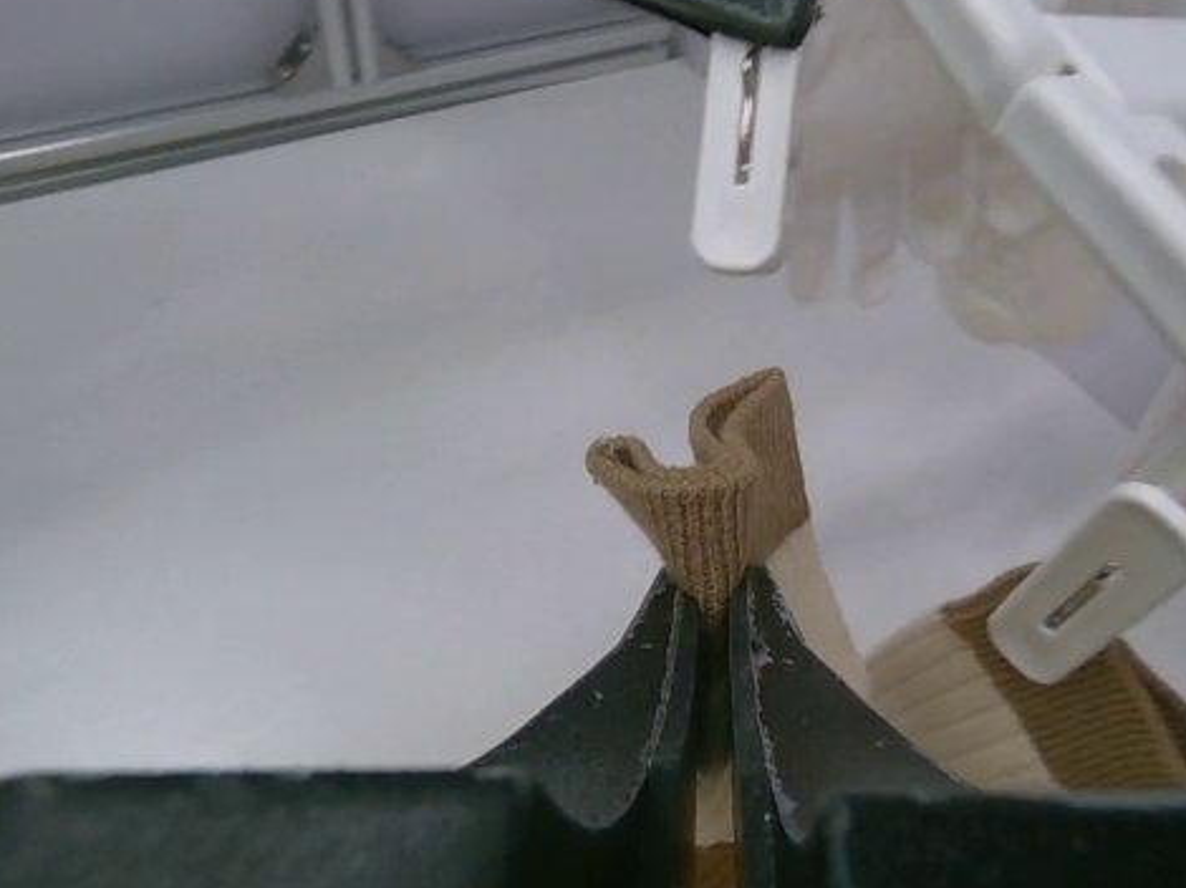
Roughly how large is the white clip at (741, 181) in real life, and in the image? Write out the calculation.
Actual span ≈ 3.6 cm
Edges: (734, 270), (754, 47)
Span in the image = √((754 − 734)² + (270 − 47)²) = 224 px
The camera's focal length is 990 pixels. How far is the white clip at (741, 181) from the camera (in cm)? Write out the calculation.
Depth = focal length × actual span ÷ span in the image = 990 × 3.6 ÷ 224 = 15.9 cm
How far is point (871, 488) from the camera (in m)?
0.639
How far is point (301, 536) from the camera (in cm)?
54.1
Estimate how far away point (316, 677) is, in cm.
49.0
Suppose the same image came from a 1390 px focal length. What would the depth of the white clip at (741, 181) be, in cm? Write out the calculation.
Depth = focal length × actual span ÷ span in the image = 1390 × 3.6 ÷ 224 = 22.3 cm
